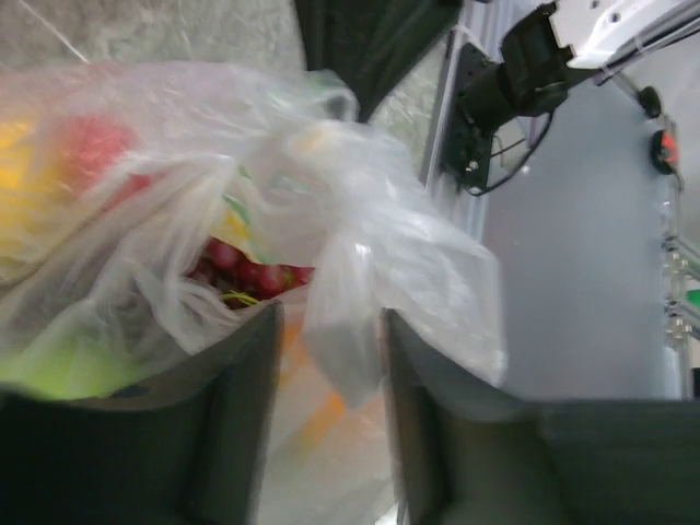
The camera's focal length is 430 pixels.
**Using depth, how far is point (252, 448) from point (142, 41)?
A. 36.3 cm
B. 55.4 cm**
A.

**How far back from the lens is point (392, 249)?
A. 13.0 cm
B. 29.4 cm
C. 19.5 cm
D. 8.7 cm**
A.

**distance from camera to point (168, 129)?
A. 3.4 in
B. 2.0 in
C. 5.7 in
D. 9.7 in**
C.

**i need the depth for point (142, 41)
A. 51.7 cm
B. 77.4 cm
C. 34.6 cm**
C.

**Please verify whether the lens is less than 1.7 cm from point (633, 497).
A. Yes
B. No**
B.

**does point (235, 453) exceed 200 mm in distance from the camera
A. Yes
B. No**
B.

